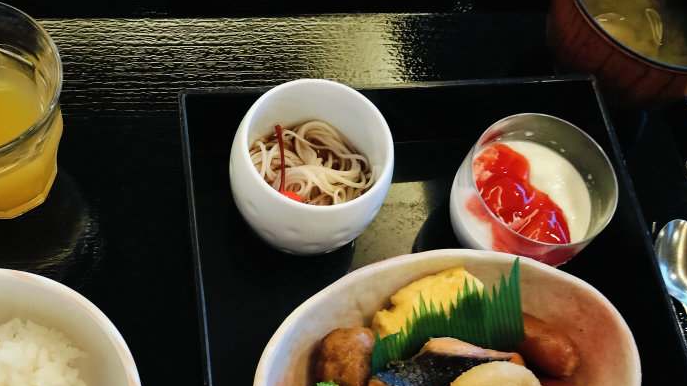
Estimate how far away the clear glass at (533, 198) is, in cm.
37.6
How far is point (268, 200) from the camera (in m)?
0.32
